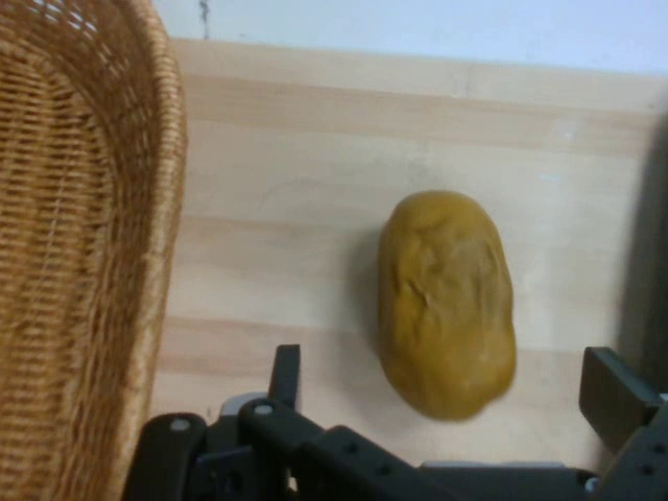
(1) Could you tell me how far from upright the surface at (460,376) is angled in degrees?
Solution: 69
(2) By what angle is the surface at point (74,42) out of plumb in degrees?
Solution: 37
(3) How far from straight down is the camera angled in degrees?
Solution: 15
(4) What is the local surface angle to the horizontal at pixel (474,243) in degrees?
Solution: 11
